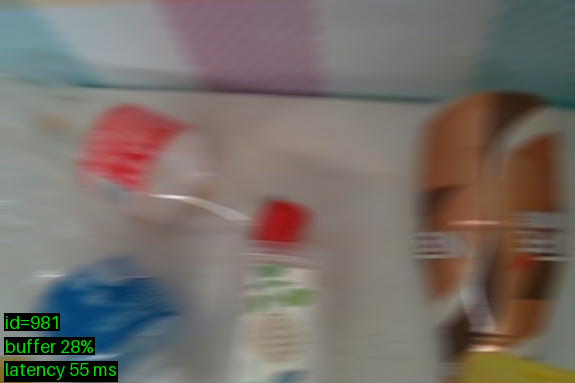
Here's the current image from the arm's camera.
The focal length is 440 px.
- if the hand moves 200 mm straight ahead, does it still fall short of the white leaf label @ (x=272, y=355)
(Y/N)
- N.
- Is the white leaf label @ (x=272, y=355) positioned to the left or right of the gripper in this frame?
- Right.
